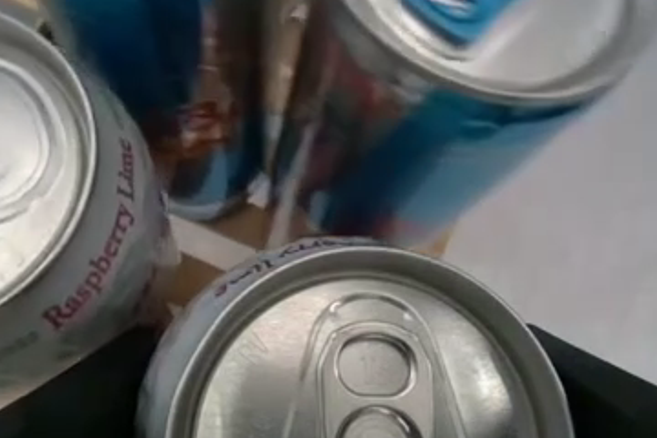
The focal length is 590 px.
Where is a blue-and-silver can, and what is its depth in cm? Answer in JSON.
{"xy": [488, 11], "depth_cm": 8.0}
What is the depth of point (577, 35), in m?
0.08
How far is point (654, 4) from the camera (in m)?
0.08
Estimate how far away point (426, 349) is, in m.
0.08
